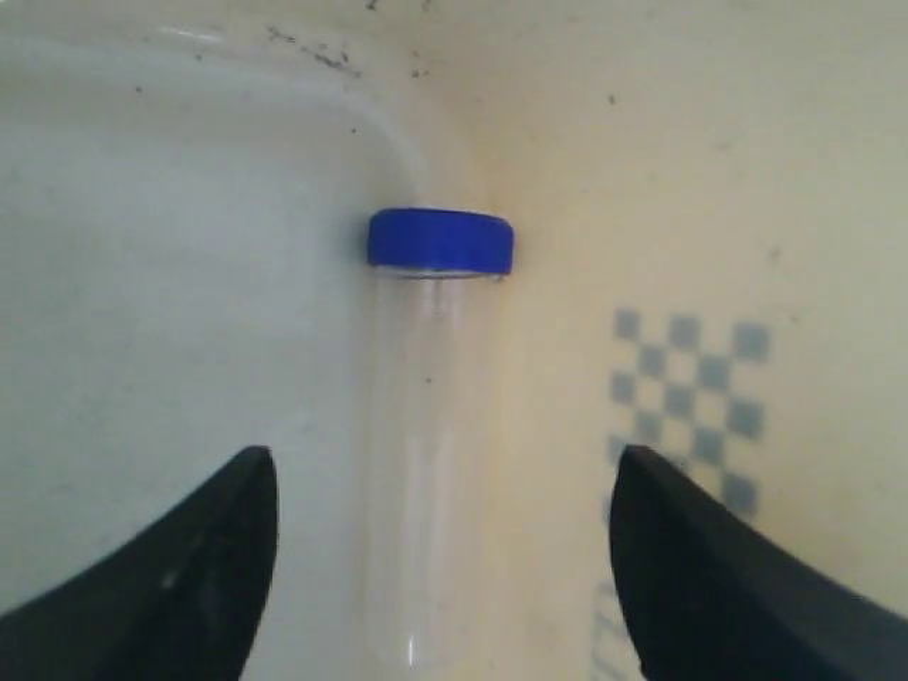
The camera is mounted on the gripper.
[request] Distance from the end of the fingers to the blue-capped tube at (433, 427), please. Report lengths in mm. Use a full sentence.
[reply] Measured at the fingertips, my distance to the blue-capped tube at (433, 427) is 70 mm.
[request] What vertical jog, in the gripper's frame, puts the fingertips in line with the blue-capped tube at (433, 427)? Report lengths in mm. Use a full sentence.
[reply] The up/down move of the end effector in its own frame that lines it up with the blue-capped tube at (433, 427) is 24 mm down.
